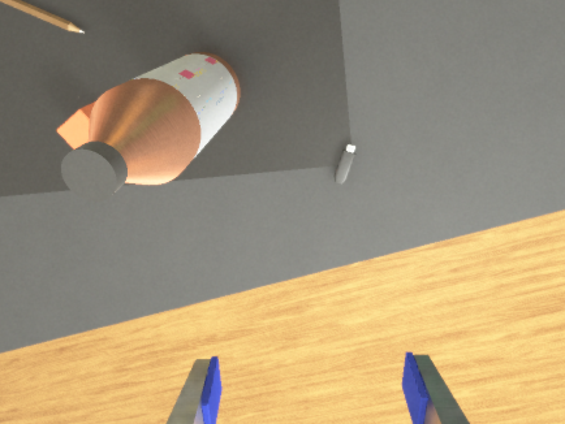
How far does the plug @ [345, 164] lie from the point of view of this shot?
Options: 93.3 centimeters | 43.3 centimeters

43.3 centimeters

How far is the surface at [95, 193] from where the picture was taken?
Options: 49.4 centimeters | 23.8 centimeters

23.8 centimeters

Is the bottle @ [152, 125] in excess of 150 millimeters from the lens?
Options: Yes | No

Yes

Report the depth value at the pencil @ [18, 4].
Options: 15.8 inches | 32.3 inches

15.8 inches

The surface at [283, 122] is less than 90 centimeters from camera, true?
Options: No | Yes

Yes

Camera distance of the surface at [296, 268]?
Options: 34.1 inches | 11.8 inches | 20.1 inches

20.1 inches

